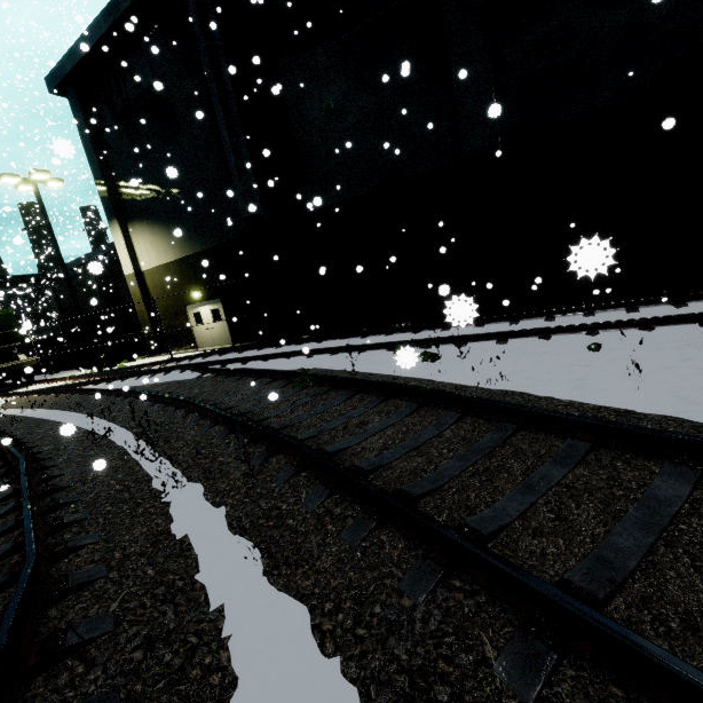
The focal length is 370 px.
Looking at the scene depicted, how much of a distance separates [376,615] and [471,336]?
7.13m

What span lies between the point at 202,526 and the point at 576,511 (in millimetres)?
3510

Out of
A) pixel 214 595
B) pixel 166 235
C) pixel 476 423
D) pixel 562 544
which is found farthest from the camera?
pixel 166 235

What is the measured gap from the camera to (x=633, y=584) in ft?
7.11

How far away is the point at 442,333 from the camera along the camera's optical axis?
1048cm

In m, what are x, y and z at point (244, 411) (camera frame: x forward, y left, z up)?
(7.00, 2.04, -1.15)

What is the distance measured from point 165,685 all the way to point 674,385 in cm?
607

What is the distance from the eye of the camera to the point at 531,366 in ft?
21.5

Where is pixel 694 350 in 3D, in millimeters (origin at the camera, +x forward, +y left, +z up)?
(5727, -5367, 5)

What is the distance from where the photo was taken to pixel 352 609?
2458mm

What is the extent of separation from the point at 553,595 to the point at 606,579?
52cm

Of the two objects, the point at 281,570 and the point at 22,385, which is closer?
the point at 281,570

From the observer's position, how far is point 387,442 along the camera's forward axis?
182 inches

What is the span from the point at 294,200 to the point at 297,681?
1545 centimetres

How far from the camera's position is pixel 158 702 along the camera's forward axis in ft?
6.93

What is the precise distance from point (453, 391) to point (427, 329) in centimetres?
547

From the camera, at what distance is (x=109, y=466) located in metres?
5.95

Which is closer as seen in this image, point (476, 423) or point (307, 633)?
point (307, 633)

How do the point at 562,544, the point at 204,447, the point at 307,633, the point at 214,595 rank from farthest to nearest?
the point at 204,447, the point at 214,595, the point at 562,544, the point at 307,633

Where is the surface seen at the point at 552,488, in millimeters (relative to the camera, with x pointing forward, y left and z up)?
(3143, -1727, -1176)

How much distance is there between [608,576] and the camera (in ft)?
7.23

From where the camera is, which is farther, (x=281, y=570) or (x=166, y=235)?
(x=166, y=235)

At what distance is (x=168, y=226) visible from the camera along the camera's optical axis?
19.4 metres
